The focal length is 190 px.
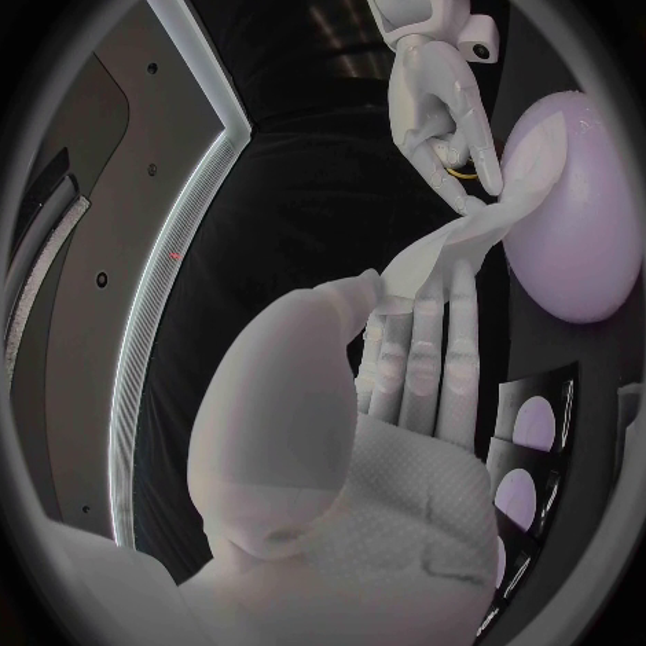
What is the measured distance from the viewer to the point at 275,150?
112.7cm

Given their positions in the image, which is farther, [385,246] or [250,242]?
[250,242]

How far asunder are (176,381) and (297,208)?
1.00 meters

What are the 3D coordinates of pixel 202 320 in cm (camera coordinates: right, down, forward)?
(-64.3, -1.0, 87.9)

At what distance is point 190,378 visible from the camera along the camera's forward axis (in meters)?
0.81

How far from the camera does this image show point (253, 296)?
0.81 meters

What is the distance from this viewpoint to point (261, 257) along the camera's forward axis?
85.9cm

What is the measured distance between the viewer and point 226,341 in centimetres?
79.4

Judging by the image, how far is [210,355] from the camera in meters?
0.80

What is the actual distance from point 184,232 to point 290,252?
951 millimetres

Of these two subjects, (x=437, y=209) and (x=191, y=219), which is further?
(x=191, y=219)

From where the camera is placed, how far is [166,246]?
3.263 feet

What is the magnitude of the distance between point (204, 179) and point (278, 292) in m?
1.12

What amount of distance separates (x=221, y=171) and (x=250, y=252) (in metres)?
0.91

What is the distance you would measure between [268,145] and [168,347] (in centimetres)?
138.0

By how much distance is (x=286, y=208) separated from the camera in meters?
0.90

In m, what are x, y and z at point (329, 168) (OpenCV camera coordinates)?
(0.030, -0.683, 0.895)

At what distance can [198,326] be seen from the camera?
0.88m

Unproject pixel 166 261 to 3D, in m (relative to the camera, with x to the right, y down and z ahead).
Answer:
(-1.095, -0.345, 1.015)

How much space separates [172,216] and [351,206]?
120.7 centimetres

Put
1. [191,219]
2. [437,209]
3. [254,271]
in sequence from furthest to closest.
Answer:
1. [191,219]
2. [254,271]
3. [437,209]

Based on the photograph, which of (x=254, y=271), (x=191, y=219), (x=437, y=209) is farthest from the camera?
(x=191, y=219)
